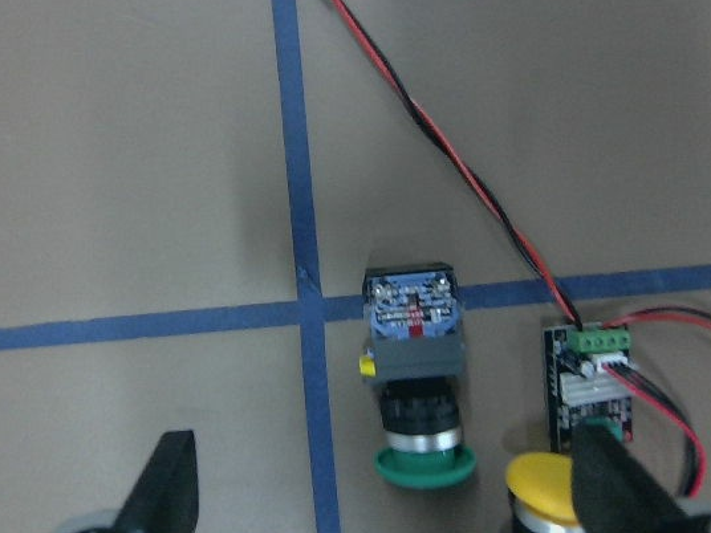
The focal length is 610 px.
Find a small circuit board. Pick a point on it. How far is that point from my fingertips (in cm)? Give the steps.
Where the fingertips would meet: at (379, 441), depth ≈ 16.0 cm
Small circuit board: at (582, 397), depth ≈ 24.2 cm
Forward = object depth - fingertip depth = 24.2 - 16.0 = 8.2 cm
Right of the fingertips ≈ 8.7 cm
Down from the fingertips ≈ 1.2 cm
Distance = √(forward² + right² + down²) = √(8.2² + 8.7² + 1.2²) = 12.0 cm
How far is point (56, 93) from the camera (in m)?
0.26
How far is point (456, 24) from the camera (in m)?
0.25
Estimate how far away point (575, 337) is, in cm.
24.0
